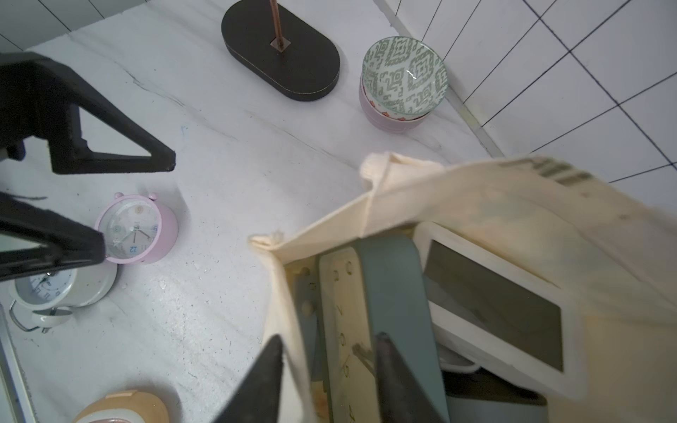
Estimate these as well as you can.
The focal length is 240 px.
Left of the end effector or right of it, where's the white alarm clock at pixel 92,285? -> left
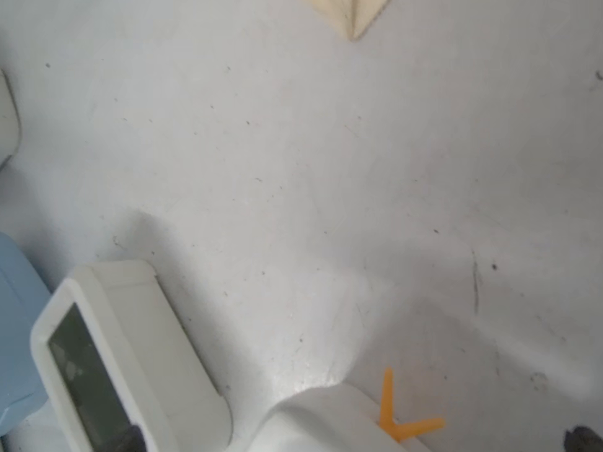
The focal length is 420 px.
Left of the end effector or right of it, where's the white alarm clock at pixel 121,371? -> left
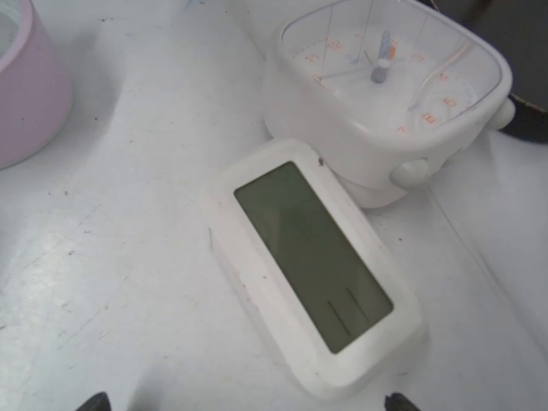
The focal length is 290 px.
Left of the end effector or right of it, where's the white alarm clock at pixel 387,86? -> right
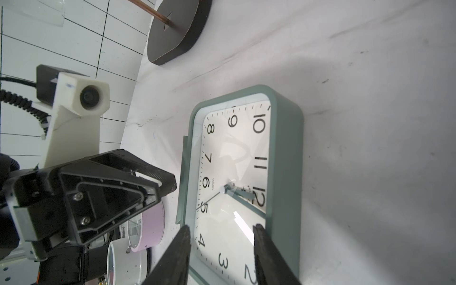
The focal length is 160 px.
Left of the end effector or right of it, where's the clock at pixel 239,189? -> right
